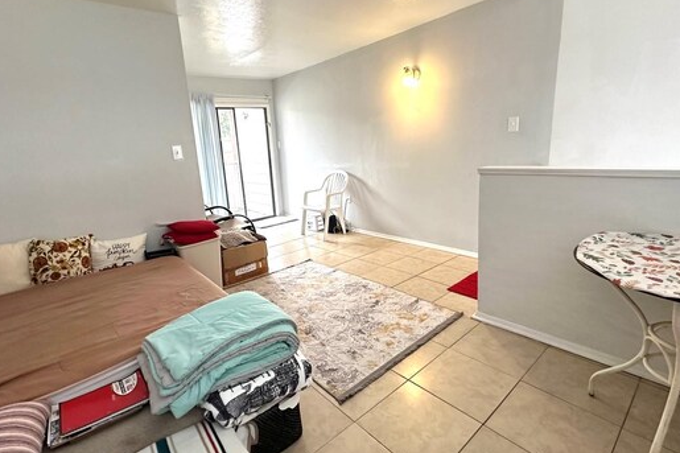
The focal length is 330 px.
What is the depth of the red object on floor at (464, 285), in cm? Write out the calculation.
Edge pixels: (447, 288), (478, 288)
Real size: about 25.5 cm
Size in pixels = 478 - 447 = 31 px
Distance from the camera = focal length * real size / size in pixels = 330 * 25.5 / 31 = 271.5 cm
